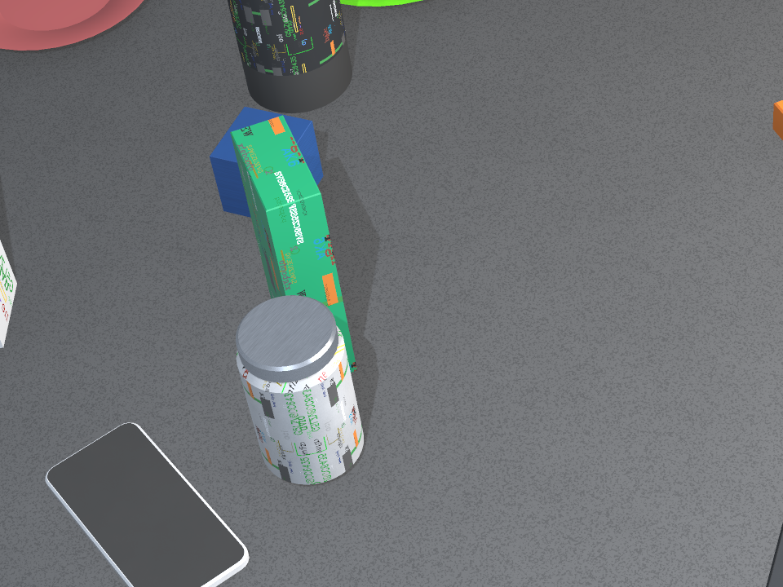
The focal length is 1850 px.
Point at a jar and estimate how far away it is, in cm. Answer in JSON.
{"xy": [299, 389], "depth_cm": 117.0}
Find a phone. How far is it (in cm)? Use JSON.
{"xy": [145, 514], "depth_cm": 123.6}
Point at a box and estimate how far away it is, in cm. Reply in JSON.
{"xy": [289, 219], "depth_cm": 119.0}
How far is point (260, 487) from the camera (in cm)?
125.0
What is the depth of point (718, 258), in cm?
134.2
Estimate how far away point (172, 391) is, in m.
1.318
